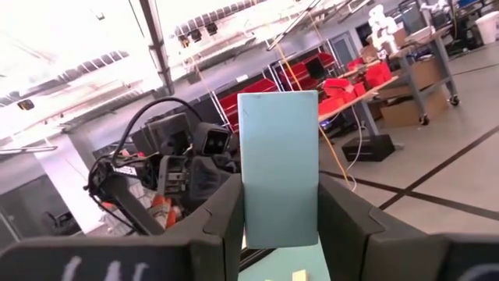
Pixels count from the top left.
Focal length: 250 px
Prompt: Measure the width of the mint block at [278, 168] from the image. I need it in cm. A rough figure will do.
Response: The mint block at [278, 168]: about 3 cm.

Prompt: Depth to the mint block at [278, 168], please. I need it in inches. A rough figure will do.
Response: 4 in or so.

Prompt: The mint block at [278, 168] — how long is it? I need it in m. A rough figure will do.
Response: around 0.06 m

